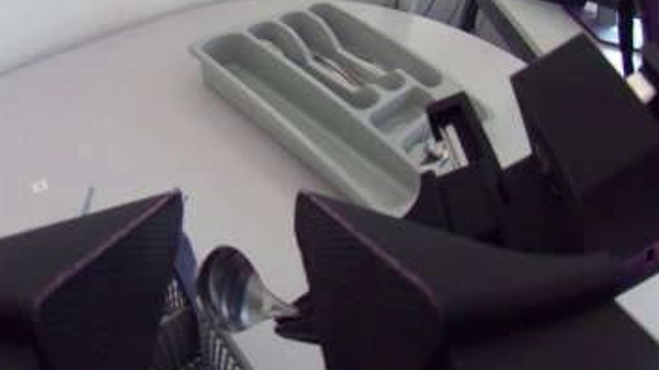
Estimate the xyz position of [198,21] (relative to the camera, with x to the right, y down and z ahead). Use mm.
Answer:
(-228, -288, 678)

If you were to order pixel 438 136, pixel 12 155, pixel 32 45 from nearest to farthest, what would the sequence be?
pixel 438 136
pixel 12 155
pixel 32 45

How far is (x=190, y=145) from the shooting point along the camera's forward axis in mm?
479

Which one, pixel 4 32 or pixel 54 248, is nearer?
pixel 54 248

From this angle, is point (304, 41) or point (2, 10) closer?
point (2, 10)

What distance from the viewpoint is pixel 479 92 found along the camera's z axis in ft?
2.211

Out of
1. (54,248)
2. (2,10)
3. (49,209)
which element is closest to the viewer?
(54,248)

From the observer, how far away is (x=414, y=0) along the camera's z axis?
84.4cm

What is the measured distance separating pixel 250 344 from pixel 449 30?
0.727 meters

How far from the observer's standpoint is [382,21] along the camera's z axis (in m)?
0.787

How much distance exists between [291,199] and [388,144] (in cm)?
12.8

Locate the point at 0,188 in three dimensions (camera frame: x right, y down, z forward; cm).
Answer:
(-36.3, 2.1, 37.2)

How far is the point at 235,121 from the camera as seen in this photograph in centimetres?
52.1

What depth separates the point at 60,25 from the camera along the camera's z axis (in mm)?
535

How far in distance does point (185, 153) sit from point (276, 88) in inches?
6.59

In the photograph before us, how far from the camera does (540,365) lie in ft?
0.143

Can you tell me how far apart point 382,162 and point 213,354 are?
30.9cm

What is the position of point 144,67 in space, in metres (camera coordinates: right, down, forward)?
(-0.271, -0.169, 0.560)

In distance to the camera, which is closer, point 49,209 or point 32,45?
point 49,209

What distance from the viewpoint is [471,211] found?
0.144 m

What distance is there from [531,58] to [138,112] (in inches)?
34.76

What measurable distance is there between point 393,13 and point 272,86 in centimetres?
39.7

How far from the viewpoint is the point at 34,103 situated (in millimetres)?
467
